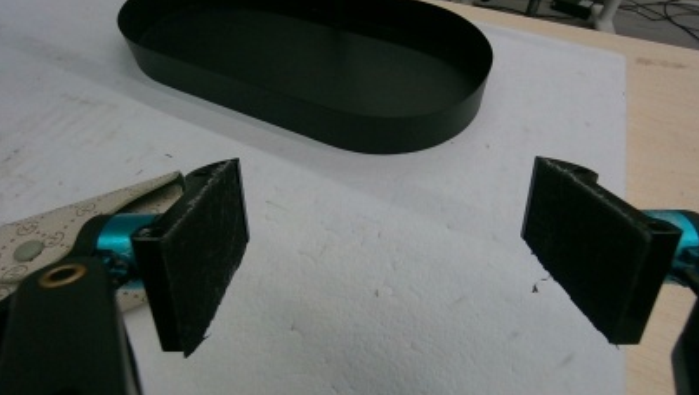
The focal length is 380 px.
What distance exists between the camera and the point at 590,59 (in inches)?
12.30

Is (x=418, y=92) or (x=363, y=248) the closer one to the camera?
(x=363, y=248)

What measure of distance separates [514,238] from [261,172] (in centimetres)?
14.8

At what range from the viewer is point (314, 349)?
161 millimetres

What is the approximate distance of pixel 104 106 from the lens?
0.269 metres

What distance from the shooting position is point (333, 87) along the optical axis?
0.283 m

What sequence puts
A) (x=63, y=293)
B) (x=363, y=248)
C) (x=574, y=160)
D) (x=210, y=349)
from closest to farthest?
(x=63, y=293) → (x=210, y=349) → (x=363, y=248) → (x=574, y=160)

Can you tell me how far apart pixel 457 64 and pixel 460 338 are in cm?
21.6

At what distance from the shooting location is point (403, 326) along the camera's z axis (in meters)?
0.167

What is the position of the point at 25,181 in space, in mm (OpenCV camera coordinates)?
(-191, -10, 224)

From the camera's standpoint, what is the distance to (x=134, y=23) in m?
0.315

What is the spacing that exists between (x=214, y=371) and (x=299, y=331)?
0.123 feet

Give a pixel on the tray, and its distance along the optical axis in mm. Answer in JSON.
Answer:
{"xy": [335, 123], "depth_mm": 228}

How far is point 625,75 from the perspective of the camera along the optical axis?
298mm

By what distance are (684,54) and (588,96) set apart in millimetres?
155

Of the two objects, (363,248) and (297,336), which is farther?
(363,248)

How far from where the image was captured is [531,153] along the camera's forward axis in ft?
0.782

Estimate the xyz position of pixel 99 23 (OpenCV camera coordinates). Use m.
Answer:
(-0.230, -0.161, 0.349)
